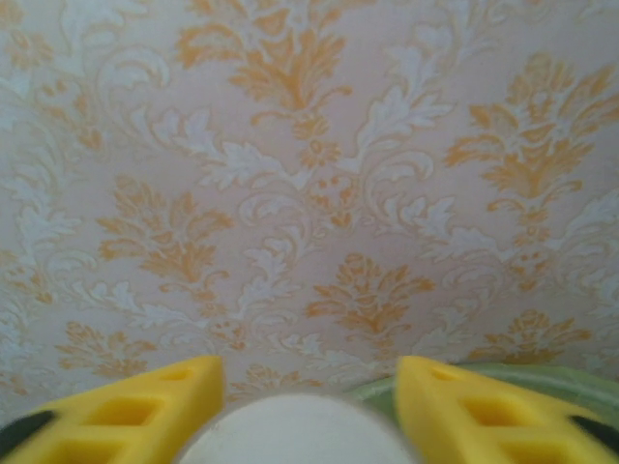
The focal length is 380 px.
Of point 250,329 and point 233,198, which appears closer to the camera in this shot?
point 233,198

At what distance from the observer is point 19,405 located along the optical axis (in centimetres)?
23.3

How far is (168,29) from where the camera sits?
0.353ft

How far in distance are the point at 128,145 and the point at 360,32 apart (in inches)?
3.30

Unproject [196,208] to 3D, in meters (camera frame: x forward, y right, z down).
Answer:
(0.145, -0.041, -0.009)

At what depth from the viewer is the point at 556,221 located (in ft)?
0.49

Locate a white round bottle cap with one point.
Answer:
(295, 430)

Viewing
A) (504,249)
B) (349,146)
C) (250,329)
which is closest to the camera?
(349,146)

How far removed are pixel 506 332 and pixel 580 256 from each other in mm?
53

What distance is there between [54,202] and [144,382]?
10.2 cm

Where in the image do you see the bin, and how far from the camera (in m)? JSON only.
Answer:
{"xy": [542, 379], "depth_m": 0.183}

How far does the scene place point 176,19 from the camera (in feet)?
0.35

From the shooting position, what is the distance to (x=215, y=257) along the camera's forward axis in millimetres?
160

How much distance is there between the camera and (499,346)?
198mm

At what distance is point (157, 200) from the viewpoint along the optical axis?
0.469 ft

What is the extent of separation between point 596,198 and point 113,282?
200mm

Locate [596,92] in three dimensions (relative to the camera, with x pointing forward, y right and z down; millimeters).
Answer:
(118, 91, -44)

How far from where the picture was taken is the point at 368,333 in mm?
192

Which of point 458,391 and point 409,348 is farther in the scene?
point 409,348
